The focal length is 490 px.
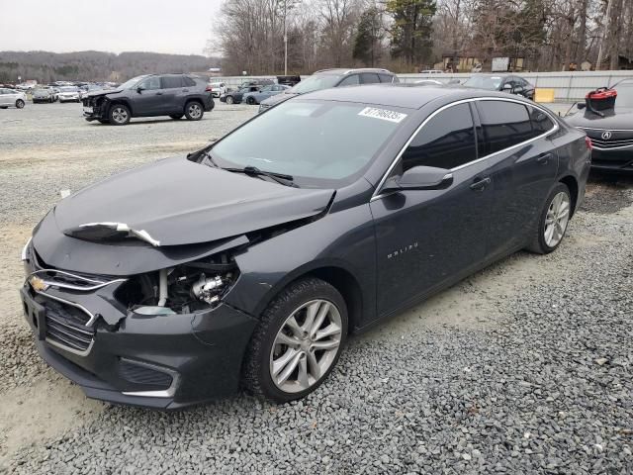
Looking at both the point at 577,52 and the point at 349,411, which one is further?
the point at 577,52

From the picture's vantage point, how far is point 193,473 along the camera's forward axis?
2.20 metres

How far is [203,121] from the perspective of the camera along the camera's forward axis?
60.4ft

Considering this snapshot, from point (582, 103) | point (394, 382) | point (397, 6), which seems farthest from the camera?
point (397, 6)

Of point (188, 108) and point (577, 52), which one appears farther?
point (577, 52)

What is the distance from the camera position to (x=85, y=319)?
2.21 meters

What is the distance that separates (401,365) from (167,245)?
1612 mm

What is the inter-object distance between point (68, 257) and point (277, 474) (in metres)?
1.41

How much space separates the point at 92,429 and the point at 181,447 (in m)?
0.48

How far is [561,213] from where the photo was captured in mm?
4730

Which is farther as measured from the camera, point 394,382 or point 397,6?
point 397,6

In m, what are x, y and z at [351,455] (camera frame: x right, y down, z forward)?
(0.17, 1.03, 2.31)

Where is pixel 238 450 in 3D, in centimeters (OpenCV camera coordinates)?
(-37, 102, 233)

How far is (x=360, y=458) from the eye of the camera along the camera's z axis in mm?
2289

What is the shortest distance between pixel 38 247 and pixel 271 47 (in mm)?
74166

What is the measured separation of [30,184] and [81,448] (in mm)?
6511

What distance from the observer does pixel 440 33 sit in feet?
223

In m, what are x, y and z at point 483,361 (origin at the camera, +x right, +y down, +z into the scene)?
(1.04, 0.78, 3.04)

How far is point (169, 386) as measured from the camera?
7.30 feet

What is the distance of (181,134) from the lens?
551 inches

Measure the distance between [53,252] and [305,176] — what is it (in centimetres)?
143

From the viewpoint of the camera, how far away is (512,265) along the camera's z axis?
4543 mm

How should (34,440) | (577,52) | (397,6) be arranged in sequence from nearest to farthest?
(34,440)
(577,52)
(397,6)
